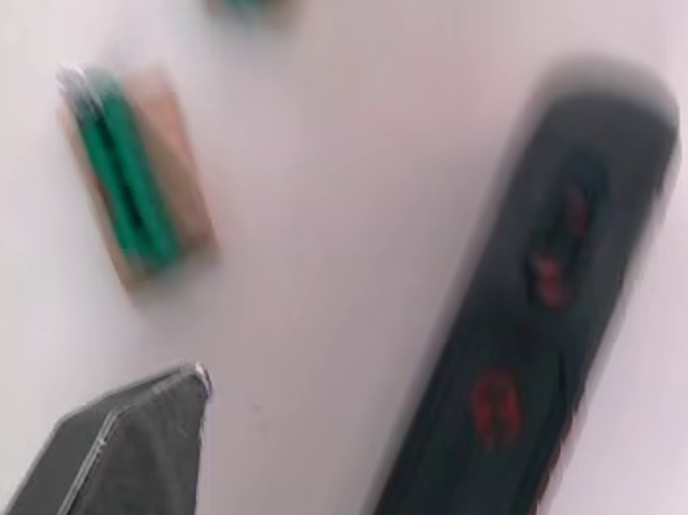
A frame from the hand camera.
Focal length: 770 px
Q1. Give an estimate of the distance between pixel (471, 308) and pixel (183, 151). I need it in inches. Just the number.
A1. 3

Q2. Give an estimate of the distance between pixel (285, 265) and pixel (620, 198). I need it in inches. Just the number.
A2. 3

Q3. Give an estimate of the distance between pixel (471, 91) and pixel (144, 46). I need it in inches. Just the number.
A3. 3

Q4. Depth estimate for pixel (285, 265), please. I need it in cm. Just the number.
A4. 18

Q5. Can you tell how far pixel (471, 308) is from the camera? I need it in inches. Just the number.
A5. 6

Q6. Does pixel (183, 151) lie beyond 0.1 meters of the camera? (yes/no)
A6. yes

